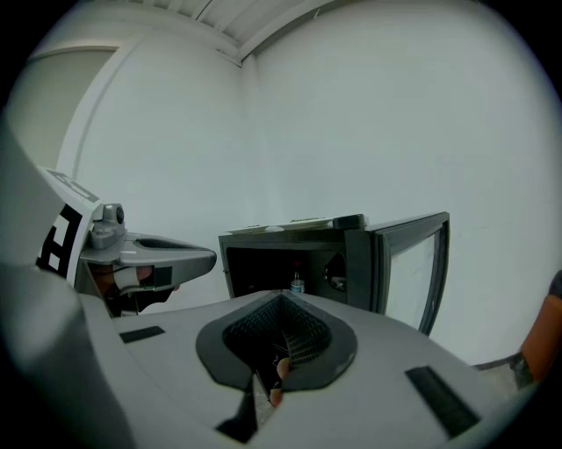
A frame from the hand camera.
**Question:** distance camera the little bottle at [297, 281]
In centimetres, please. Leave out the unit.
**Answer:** 53.3

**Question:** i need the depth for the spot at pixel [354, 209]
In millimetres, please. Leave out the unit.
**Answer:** 513

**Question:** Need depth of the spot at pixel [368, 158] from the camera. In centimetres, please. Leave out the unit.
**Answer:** 45.1

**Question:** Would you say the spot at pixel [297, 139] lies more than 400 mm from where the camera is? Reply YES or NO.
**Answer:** YES.

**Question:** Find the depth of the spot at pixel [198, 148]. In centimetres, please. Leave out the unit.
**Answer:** 57.1

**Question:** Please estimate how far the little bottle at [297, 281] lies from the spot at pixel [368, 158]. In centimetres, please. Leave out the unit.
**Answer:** 59.5

